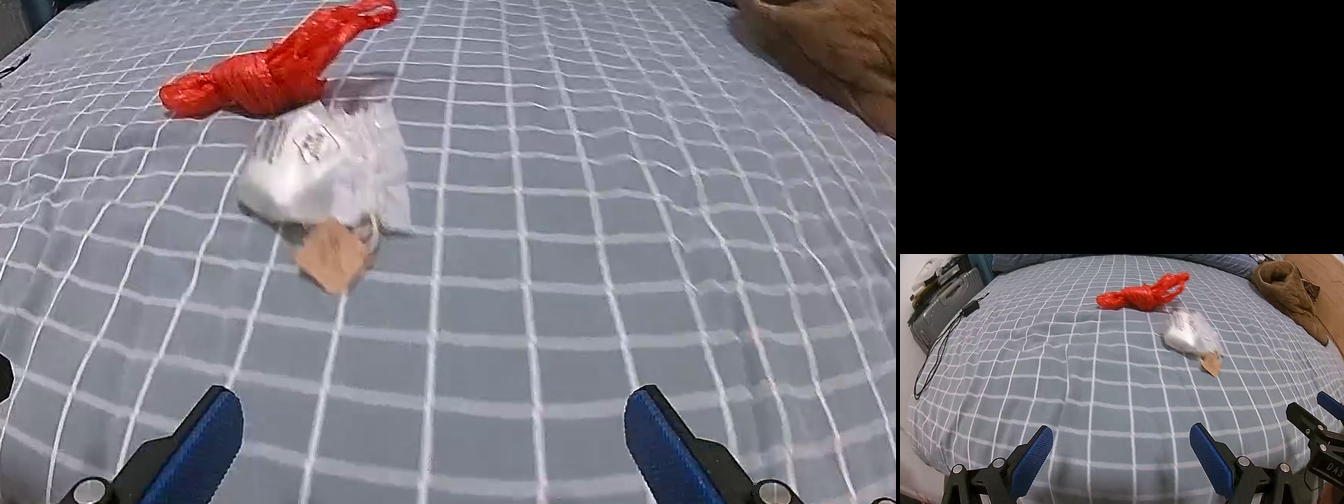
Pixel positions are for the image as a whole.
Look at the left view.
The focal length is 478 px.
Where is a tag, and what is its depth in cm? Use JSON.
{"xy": [332, 256], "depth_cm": 26.1}
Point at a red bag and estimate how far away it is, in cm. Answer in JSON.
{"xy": [279, 64], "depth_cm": 33.5}
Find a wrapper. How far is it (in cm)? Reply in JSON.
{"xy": [325, 166], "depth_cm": 28.4}
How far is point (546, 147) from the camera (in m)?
0.337
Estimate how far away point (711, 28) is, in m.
0.587
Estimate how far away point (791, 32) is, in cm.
45.8
